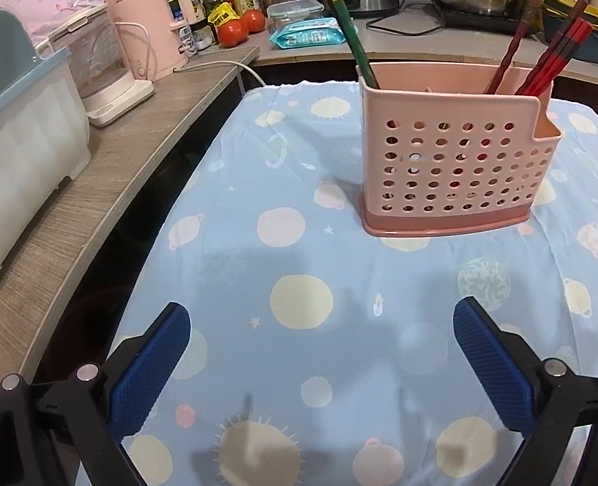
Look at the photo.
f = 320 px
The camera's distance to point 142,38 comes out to 0.514 metres.
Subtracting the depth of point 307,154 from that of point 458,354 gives -0.169 metres.
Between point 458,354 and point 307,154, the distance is 0.281 metres.
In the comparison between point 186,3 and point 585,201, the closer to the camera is point 585,201.
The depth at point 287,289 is 0.280 metres.
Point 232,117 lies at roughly 0.486 metres from the camera.
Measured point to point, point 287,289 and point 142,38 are 0.603 metres apart.
